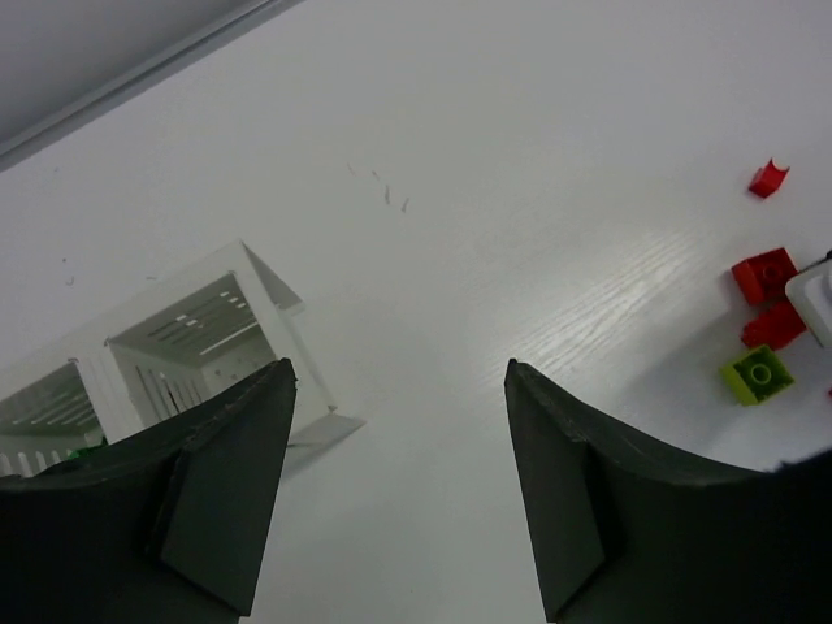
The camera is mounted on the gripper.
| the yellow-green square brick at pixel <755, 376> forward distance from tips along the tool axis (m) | 0.11 |
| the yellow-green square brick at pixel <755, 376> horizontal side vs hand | right |
